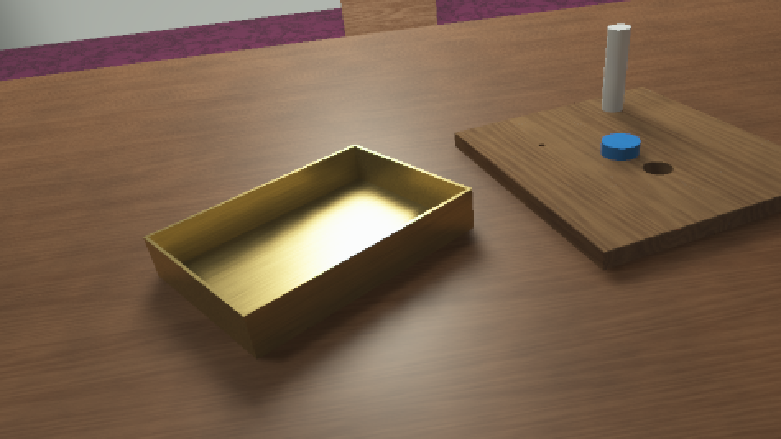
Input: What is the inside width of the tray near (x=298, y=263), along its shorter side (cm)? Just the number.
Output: 11
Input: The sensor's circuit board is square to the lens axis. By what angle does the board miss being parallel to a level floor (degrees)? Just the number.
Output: 60
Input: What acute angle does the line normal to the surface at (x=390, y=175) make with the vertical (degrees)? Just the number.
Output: 90
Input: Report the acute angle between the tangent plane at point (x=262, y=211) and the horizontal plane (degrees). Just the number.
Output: 90
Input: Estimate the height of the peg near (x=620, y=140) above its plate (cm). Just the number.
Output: 1
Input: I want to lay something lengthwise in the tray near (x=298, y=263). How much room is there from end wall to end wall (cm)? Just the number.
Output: 15
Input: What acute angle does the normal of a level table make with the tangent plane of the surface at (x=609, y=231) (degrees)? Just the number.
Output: 90
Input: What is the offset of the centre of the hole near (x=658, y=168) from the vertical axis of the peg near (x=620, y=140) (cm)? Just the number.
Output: 3
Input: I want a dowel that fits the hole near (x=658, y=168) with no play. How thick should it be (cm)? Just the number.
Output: 2
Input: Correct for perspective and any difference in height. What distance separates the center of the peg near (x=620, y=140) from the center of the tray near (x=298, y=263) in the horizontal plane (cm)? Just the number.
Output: 21
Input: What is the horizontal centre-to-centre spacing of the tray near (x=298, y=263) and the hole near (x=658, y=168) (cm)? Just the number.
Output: 22
